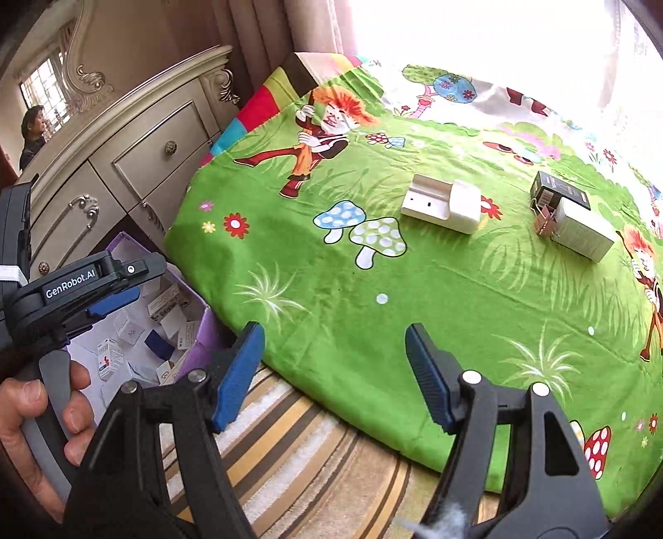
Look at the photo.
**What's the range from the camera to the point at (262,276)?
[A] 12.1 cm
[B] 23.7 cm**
[B] 23.7 cm

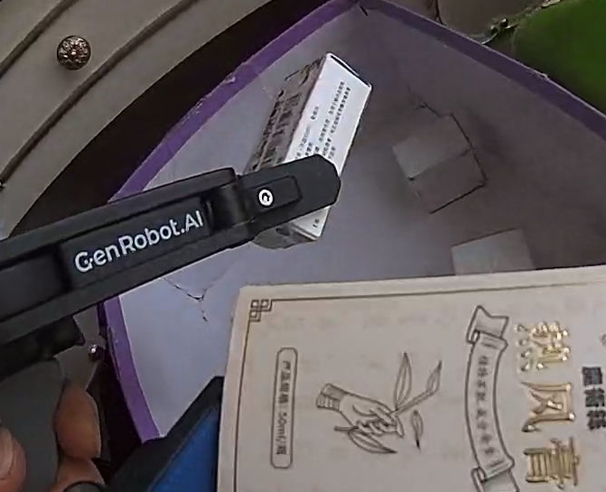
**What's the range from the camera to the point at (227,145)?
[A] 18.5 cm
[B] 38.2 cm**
[B] 38.2 cm

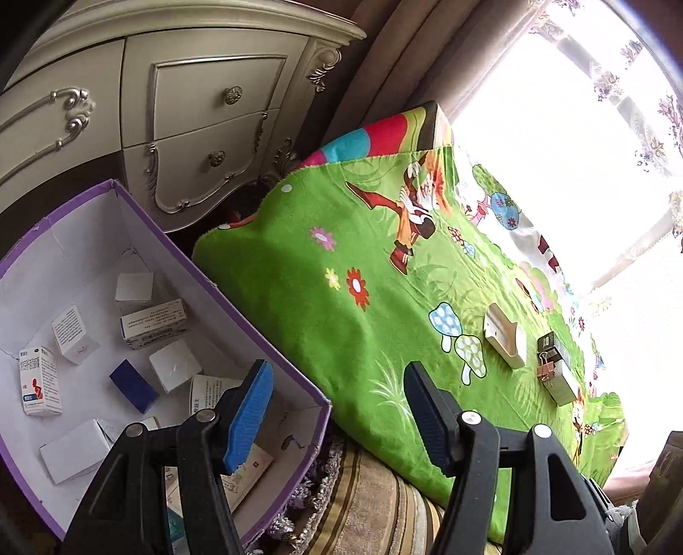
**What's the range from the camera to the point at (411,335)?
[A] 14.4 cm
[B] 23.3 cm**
[B] 23.3 cm

